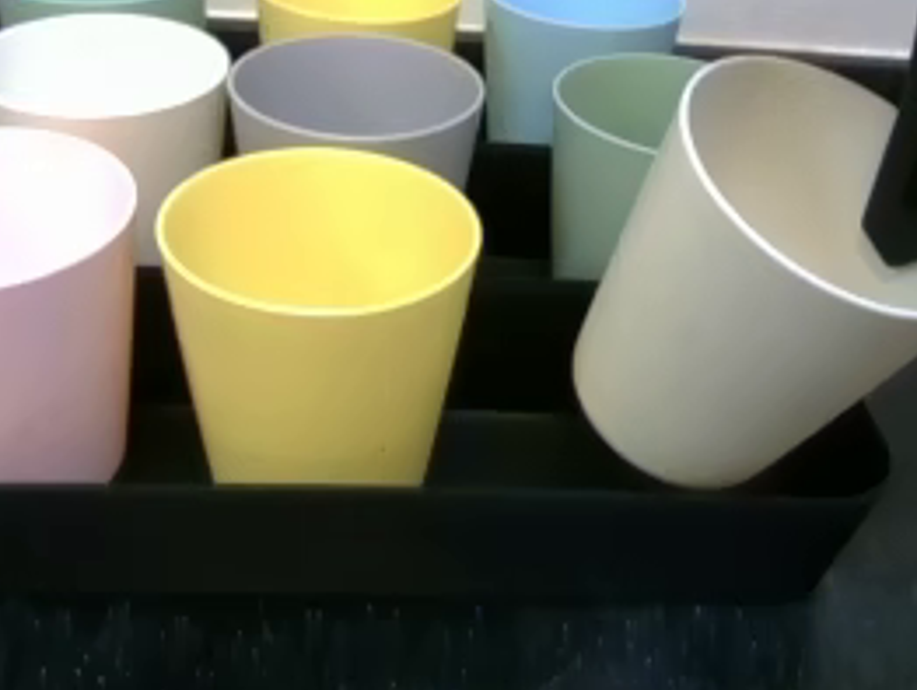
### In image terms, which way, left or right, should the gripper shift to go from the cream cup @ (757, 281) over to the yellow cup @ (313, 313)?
left

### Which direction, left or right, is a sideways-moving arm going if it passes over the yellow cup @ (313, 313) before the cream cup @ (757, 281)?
right

